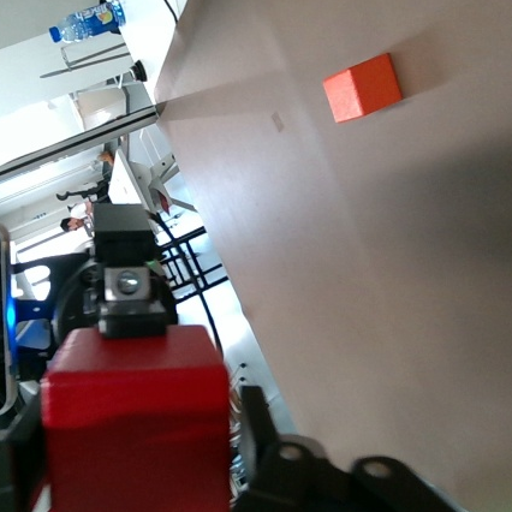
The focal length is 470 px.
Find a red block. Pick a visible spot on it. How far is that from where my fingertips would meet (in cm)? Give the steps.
Where the fingertips would meet: at (156, 409), depth: about 16.4 cm
Red block: at (364, 88), depth: about 45.6 cm
Forward = object depth - fingertip depth = 45.6 - 16.4 = 29.2 cm
Right of the fingertips: about 18.6 cm
Down from the fingertips: about -20.9 cm
Straight-line distance = sqrt(forward^2 + right^2 + down^2) = sqrt(29.2^2 + 18.6^2 + (-20.9)^2) = 40.4 cm
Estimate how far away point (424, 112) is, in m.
0.446
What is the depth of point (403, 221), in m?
0.542
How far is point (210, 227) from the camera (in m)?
1.336
